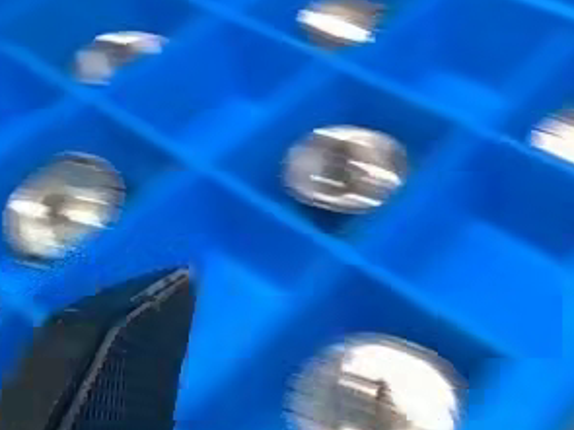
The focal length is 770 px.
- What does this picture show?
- A blurry close-up shows shiny, silvery round objects on a blue surface divided by raised ridges, with a dark gripper part in the lower left corner.
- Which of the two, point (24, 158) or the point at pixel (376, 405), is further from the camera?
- Point (24, 158).
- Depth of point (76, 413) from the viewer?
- I'd estimate 0.070 m.
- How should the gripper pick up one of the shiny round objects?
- Grip it gently by its edges.
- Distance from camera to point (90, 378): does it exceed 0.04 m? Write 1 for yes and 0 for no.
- 1
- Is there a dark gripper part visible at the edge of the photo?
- Yes, a dark gripper part is visible at the lower left.
